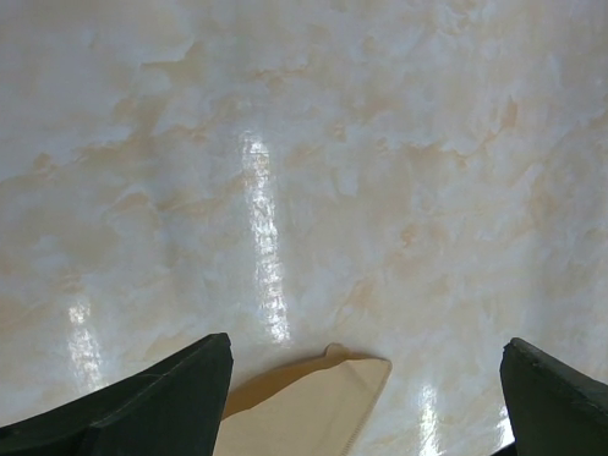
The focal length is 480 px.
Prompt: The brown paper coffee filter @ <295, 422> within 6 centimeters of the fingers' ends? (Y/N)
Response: N

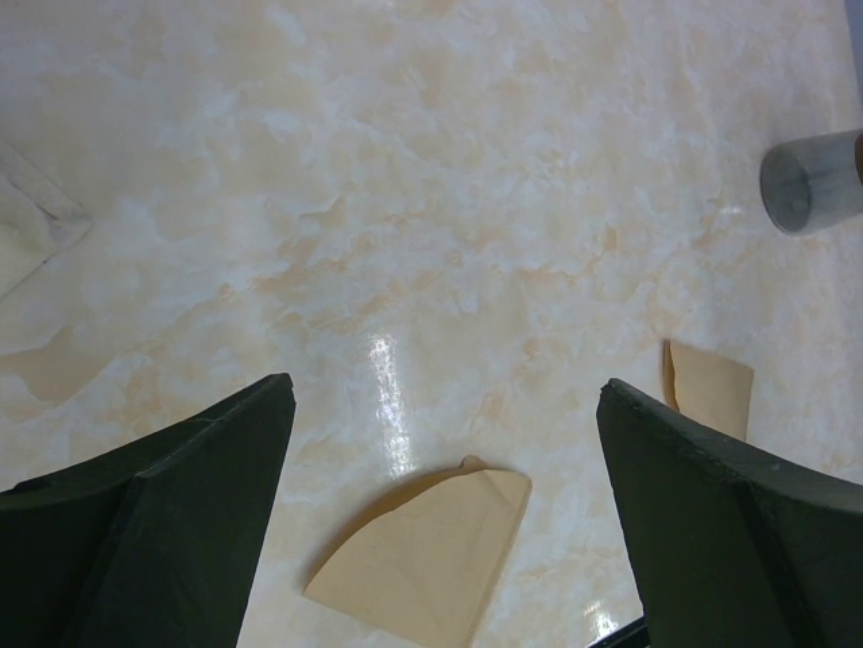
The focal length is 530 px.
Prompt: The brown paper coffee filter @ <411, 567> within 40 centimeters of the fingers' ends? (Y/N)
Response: Y

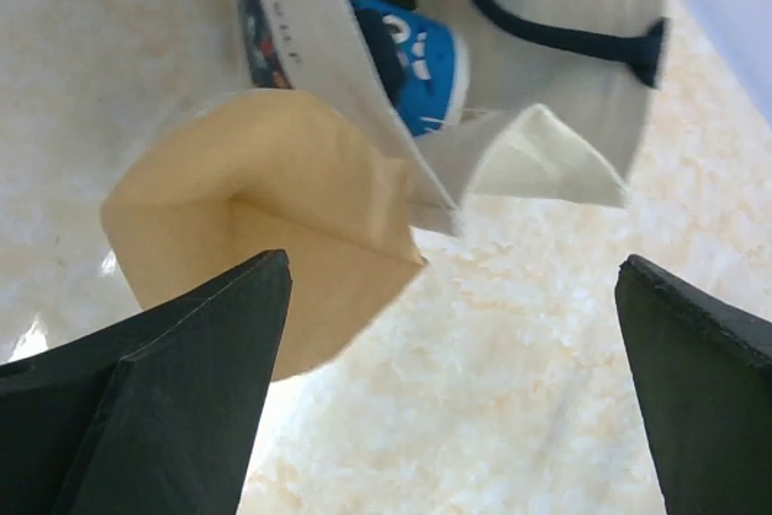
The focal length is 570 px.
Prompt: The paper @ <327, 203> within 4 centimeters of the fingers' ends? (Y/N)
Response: N

